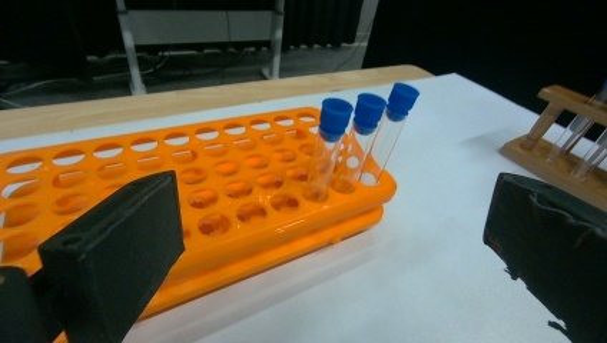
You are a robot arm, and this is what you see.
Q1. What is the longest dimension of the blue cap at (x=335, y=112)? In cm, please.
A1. Estimated 2.2 cm.

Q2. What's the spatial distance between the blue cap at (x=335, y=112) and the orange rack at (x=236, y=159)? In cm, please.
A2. The distance is about 9.4 cm.

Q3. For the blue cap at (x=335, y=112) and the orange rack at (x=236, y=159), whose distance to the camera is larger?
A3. The orange rack is the farther one.

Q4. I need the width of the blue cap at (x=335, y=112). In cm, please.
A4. 1.4 cm

